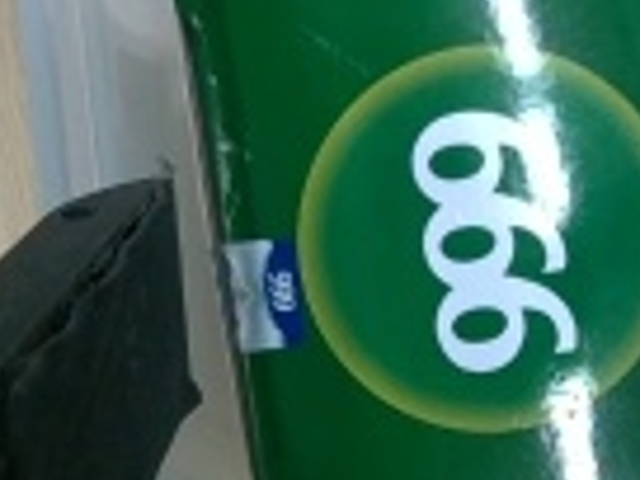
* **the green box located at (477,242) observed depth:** 14 centimeters.
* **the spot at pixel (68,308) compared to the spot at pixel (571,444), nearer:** The spot at pixel (68,308).
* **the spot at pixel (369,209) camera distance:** 14 centimeters.
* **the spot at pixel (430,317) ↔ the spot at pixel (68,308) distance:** 7 centimeters.
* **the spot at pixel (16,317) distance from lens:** 8 centimeters.
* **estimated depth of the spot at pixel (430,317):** 14 centimeters.
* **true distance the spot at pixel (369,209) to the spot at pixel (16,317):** 7 centimeters.
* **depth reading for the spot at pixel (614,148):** 14 centimeters.
